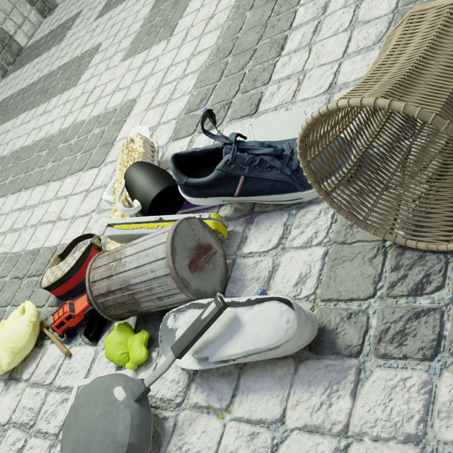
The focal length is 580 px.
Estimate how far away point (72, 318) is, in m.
1.06
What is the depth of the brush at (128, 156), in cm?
110.7
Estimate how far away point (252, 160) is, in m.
0.82
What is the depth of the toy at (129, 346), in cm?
92.8
